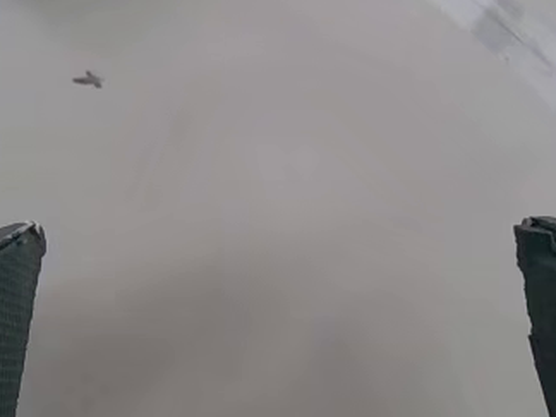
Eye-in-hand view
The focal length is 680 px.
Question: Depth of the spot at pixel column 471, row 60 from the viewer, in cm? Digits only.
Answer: 29.3

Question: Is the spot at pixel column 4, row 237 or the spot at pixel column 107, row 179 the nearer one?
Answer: spot at pixel column 4, row 237

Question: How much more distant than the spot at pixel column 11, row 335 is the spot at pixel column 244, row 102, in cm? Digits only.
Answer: 13.0

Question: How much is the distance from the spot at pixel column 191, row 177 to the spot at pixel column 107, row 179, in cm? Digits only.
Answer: 2.4

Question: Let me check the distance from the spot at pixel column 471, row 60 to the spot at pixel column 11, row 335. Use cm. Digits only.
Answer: 25.1

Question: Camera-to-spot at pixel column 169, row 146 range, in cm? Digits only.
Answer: 19.0

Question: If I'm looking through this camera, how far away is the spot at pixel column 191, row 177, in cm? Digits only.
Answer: 18.5

